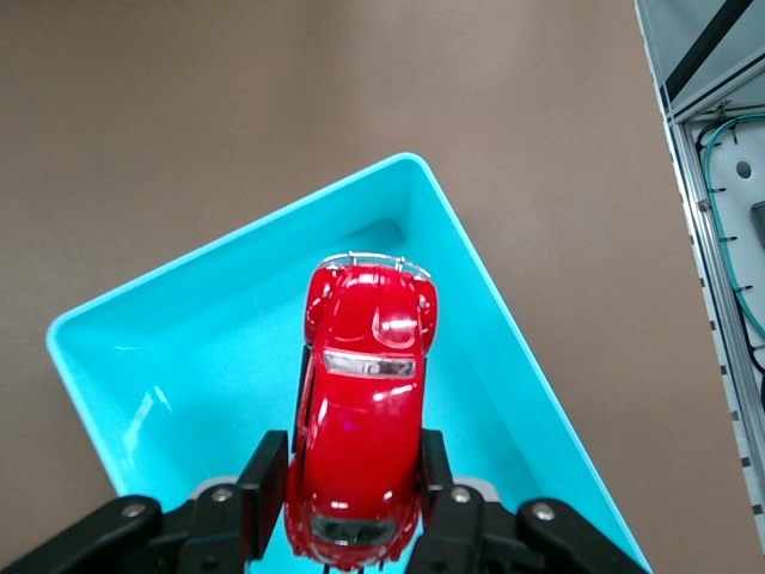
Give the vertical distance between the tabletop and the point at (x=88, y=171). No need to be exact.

It's 0 cm up.

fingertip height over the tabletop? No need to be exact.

I'd estimate 20 cm.

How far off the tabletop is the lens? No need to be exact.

The camera is at 37 cm.

